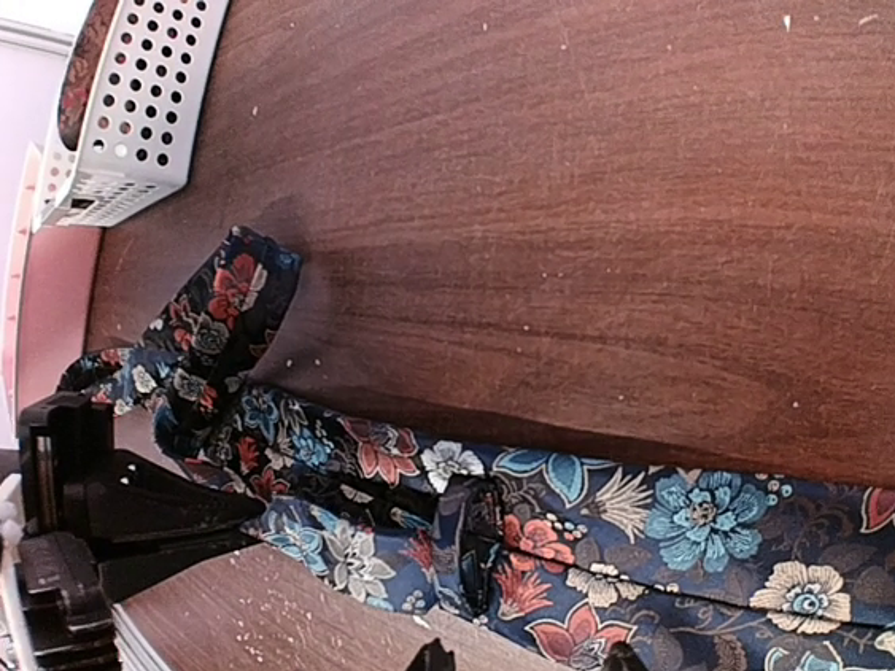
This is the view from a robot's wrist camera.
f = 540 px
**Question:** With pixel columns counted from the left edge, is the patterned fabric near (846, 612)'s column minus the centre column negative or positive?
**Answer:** Positive.

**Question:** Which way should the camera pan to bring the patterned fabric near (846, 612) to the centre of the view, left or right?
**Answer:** Right.

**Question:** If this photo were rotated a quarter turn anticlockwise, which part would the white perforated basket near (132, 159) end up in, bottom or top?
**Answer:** Bottom.

